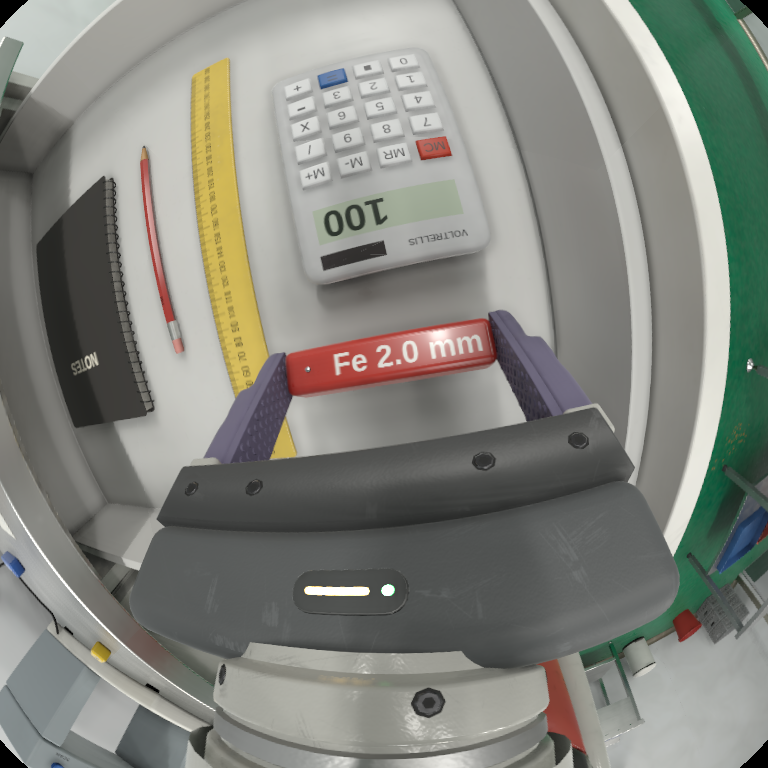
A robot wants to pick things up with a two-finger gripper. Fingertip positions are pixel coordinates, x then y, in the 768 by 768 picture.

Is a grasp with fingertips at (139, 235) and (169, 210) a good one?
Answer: Yes

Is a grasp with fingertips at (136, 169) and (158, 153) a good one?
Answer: No

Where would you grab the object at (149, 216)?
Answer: [[133, 240], [178, 214]]

